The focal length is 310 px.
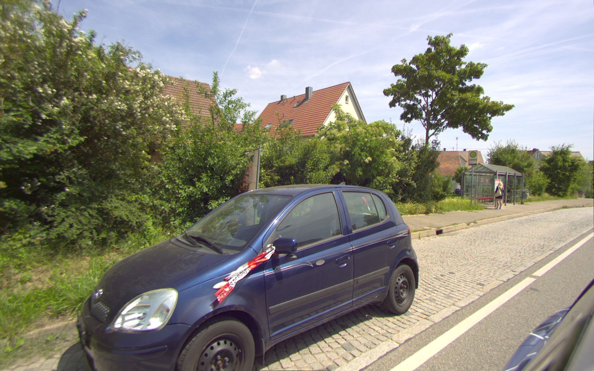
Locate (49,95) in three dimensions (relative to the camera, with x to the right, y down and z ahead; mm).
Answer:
(-3692, -1264, 4664)

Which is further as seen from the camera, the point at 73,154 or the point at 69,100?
the point at 73,154

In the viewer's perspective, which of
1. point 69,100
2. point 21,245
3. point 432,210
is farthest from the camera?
point 432,210

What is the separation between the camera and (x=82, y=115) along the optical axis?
182 inches

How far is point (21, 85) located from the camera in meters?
4.11

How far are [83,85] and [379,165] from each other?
29.2ft

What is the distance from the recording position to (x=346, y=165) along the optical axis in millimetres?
10265

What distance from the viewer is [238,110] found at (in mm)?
7021

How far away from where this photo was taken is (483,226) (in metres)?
11.6

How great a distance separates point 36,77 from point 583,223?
60.0ft

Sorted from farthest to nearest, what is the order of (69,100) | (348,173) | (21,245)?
(348,173) → (69,100) → (21,245)

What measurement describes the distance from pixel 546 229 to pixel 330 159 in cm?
787

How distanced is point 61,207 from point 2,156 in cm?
97

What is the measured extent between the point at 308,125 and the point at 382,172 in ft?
69.3

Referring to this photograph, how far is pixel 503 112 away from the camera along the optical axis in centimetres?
1359

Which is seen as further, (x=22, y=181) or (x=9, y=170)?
(x=22, y=181)

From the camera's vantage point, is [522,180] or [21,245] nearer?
[21,245]

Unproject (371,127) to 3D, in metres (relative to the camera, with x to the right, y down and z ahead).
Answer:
(2.90, -1.92, 11.31)

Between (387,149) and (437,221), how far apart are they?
3141 millimetres

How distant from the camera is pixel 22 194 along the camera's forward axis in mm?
4807

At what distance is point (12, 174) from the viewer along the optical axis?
438cm

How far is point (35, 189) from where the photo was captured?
175 inches

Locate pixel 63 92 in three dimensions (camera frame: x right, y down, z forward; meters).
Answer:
(-3.51, -1.32, 4.70)
